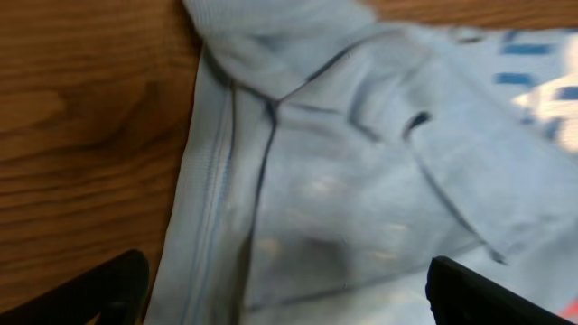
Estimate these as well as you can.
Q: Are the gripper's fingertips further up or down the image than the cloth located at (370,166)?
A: Down.
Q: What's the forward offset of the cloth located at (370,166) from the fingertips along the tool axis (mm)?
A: 58 mm.
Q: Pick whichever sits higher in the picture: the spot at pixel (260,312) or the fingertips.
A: The fingertips.
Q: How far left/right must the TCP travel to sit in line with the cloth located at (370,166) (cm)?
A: Right by 4.0 cm.
